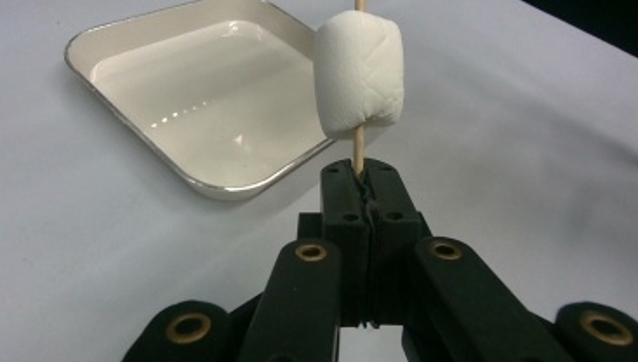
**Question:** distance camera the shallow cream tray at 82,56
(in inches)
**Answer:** Roughly 8.6 inches from the viewpoint.

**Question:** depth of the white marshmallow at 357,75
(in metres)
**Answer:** That's 0.097 metres.

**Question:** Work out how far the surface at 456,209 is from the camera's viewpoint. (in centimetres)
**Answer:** Roughly 22.0 centimetres from the viewpoint.

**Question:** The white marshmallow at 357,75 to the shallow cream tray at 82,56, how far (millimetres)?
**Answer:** About 195 millimetres.

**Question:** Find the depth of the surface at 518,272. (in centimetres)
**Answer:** The camera is 20.1 centimetres from the surface at 518,272.

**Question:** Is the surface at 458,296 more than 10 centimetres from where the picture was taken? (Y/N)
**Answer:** N.

